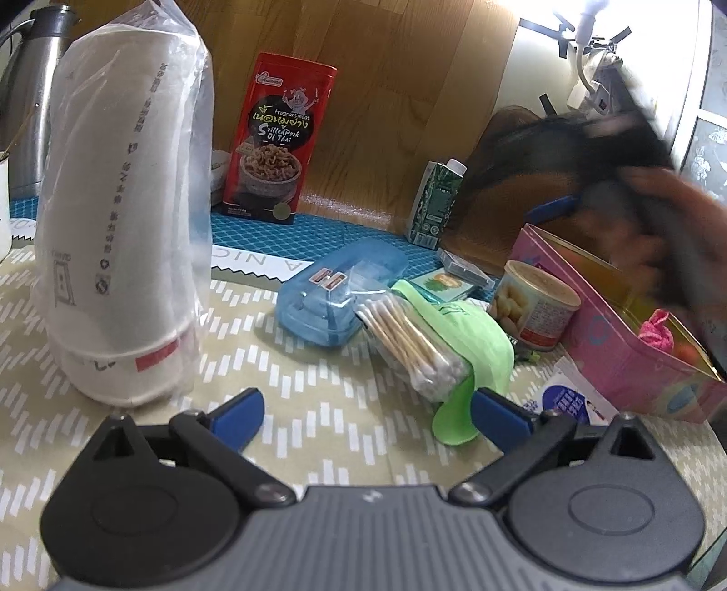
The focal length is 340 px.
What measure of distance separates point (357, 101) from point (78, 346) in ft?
1.401

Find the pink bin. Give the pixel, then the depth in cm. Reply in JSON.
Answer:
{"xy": [612, 335], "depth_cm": 24.2}

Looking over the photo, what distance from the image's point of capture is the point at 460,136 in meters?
0.442

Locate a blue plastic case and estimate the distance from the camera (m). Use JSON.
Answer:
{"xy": [336, 291], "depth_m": 0.201}

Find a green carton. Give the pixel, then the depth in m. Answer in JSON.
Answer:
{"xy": [437, 203], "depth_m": 0.434}

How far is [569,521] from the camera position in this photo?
1.76 inches

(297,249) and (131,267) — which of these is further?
(297,249)

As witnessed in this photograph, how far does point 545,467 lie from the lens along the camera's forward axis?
0.074 m

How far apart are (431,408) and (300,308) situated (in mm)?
95

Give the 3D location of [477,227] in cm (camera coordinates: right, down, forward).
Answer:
(17.1, -13.4, 51.8)

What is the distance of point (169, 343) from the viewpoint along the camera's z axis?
0.413 feet

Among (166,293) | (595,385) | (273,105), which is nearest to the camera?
(166,293)

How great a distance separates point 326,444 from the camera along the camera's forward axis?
14.5 cm

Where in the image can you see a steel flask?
(26, 99)

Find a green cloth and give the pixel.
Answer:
(471, 344)

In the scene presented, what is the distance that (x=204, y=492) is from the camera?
0.054 meters

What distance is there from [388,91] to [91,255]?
1.397 ft

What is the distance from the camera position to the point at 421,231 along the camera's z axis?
45.0 centimetres

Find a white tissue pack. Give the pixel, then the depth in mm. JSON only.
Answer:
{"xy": [569, 400], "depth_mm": 209}

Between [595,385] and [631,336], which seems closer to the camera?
[631,336]

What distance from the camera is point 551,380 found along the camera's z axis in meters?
0.247

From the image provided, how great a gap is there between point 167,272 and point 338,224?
31.3 cm

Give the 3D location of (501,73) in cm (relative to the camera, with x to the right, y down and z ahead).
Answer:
(19.4, -35.2, 38.7)
